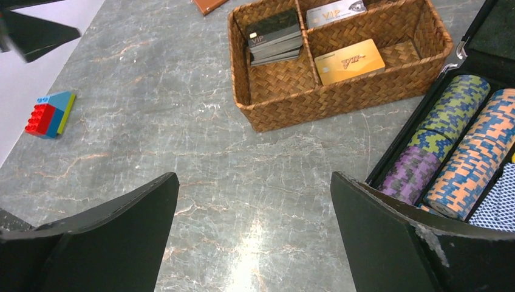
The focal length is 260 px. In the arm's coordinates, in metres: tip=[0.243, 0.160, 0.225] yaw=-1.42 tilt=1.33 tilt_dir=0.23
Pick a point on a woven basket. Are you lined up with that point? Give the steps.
Woven basket: at (283, 98)
Spot straight below the gripper: (308, 226)
Gap right in the picture ≈ -0.007 m
Gap up in the picture ≈ 0.144 m
Picture right, in the arm's axes = (cos(yaw), sin(yaw)) = (cos(-1.42), sin(-1.42)) = (0.150, -0.989)
Picture up, in the arm's axes = (-sin(yaw), cos(yaw)) = (0.989, 0.150)
Move = gap right · picture right + gap up · picture up = -0.007 · (0.150, -0.989) + 0.144 · (0.989, 0.150) = (0.141, 0.029) m
New position = tip + move = (0.243, 0.160) + (0.141, 0.029) = (0.384, 0.189) m
Length of the move = √(0.141² + 0.029²) = 0.144 m
Lined up (within 0.02 m)? 0.144 ≥ 0.02, so no
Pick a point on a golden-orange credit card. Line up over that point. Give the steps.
Golden-orange credit card: at (354, 61)
Spot straight below the gripper: (308, 226)
Gap right in the picture ≈ 0.089 m
Gap up in the picture ≈ 0.217 m
Picture right, in the arm's axes = (cos(yaw), sin(yaw)) = (cos(-1.42), sin(-1.42)) = (0.150, -0.989)
Picture up, in the arm's axes = (-sin(yaw), cos(yaw)) = (0.989, 0.150)
Move = gap right · picture right + gap up · picture up = 0.089 · (0.150, -0.989) + 0.217 · (0.989, 0.150) = (0.228, -0.055) m
New position = tip + move = (0.243, 0.160) + (0.228, -0.055) = (0.471, 0.105) m
Length of the move = √(0.228² + (-0.055)²) = 0.235 m
Already lined up (within 0.02 m)? 0.235 ≥ 0.02, so no
